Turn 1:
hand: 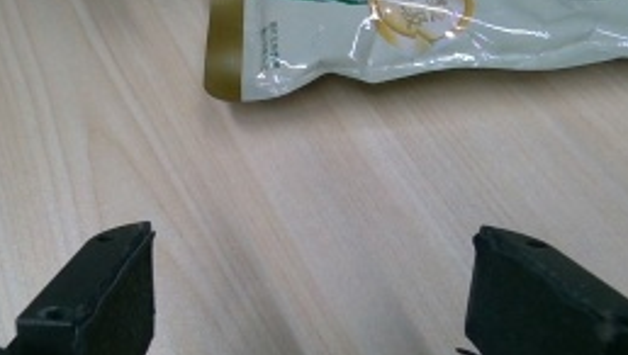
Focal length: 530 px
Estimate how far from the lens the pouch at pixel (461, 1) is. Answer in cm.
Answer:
16.7 centimeters.
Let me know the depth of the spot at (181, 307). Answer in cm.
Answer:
13.4 centimeters.
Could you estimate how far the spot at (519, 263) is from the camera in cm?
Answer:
8.5 centimeters.
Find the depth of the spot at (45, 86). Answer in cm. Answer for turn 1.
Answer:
17.4 centimeters.
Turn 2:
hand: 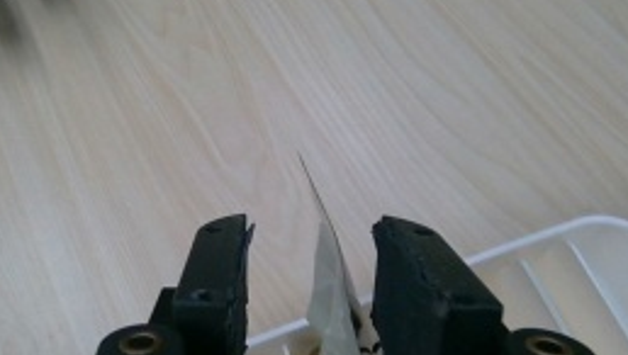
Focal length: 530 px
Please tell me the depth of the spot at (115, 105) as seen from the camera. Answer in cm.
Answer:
34.2 centimeters.
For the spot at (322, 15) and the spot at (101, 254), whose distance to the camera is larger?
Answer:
The spot at (322, 15).
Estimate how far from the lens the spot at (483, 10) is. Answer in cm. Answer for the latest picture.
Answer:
36.6 centimeters.
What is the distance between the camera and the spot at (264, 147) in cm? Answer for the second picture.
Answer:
32.6 centimeters.
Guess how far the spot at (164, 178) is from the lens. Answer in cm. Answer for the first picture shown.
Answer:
15.4 centimeters.
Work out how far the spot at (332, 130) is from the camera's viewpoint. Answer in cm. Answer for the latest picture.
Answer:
33.0 centimeters.
